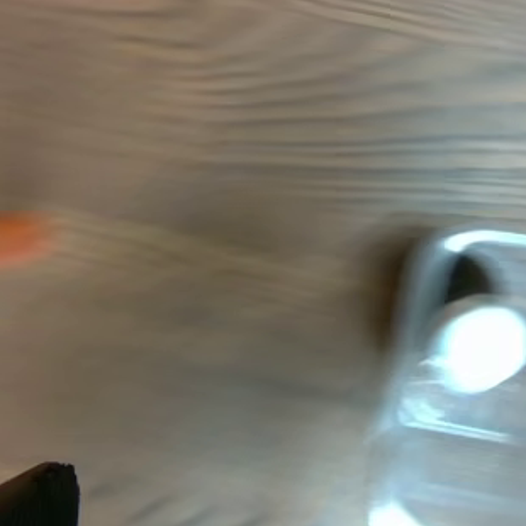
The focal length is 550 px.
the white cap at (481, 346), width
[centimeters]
It's about 3.1 centimeters across.
